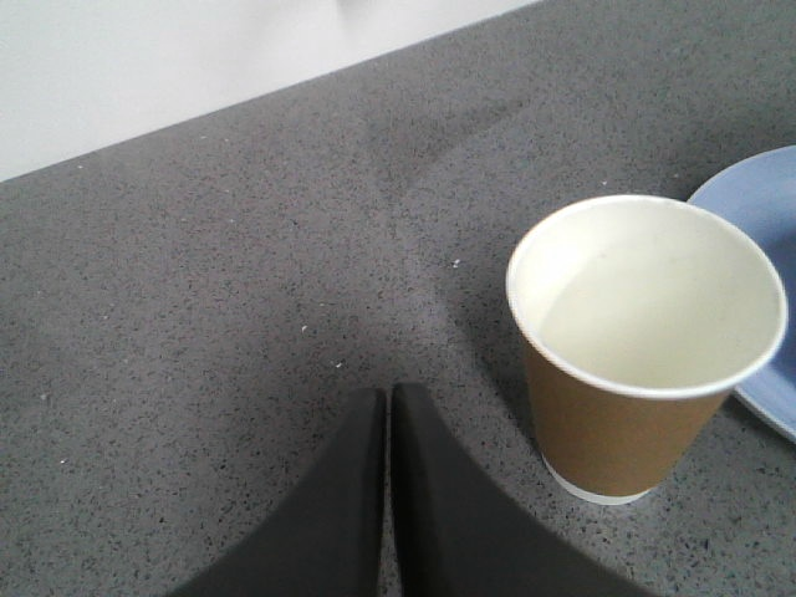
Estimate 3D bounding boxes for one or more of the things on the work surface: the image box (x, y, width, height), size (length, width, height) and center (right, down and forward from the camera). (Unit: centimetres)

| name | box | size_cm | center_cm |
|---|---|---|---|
| brown paper cup | [506, 195, 281, 310] | [8.5, 8.4, 12.8] | [9.3, 3.4, 26.6] |

